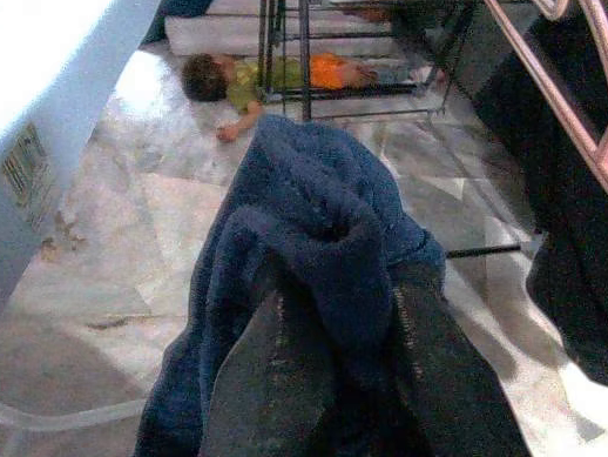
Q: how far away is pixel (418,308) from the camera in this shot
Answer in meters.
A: That's 0.070 meters.
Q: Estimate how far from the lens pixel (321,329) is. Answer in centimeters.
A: 6.8 centimeters.
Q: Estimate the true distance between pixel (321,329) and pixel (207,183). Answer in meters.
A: ~1.173 meters
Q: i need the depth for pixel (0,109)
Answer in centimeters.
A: I'd say 18.8 centimeters.
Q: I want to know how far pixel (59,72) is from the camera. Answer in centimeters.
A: Looks like 21.8 centimeters.
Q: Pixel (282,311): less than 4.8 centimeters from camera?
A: no
